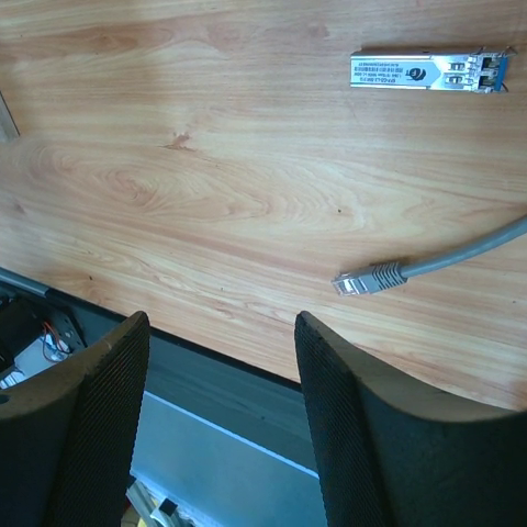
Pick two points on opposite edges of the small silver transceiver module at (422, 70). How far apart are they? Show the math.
Real size: about 5.6 cm
Endpoints: (351, 70), (505, 70)
Size in the image = 505 - 351 = 154 px
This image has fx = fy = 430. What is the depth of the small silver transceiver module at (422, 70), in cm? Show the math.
Distance from the camera = focal length * real size / size in the image = 430 * 5.6 / 154 = 15.6 cm
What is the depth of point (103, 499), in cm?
9.3
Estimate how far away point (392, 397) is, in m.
0.074
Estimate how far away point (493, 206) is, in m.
0.187
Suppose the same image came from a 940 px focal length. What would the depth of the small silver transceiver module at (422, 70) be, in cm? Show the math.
Distance from the camera = focal length * real size / size in the image = 940 * 5.6 / 154 = 34.2 cm
